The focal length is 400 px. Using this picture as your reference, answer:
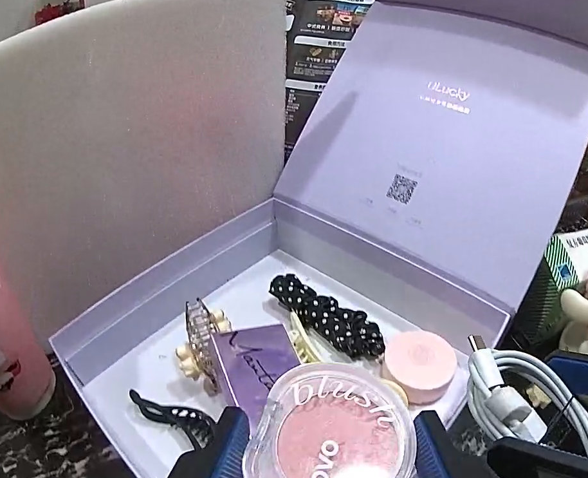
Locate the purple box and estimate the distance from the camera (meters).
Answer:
(174, 298), 0.302 meters

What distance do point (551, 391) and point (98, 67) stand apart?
12.24 inches

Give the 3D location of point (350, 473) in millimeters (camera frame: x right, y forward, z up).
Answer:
(16, 97, -66)

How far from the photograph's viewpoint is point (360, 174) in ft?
1.00

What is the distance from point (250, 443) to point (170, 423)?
150 mm

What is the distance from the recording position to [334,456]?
102 millimetres

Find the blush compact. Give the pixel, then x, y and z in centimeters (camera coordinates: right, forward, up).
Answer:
(333, 454), at (1.1, 10.2, -6.2)

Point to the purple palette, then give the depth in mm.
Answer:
(258,369), 224 mm

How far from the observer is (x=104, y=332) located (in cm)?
25.8

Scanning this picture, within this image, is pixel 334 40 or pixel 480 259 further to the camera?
pixel 334 40

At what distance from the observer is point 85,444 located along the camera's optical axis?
8.69 inches

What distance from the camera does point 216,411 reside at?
23.8 cm

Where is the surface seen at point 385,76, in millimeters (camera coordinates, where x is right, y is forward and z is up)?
(74, 312, 142)

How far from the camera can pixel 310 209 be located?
0.33 m

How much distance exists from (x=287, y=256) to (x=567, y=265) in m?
0.24

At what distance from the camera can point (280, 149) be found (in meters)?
0.34

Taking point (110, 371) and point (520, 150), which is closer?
point (520, 150)

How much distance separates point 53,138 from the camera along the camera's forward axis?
0.741 ft

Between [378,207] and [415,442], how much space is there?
209 millimetres

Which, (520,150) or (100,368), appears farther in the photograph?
(100,368)
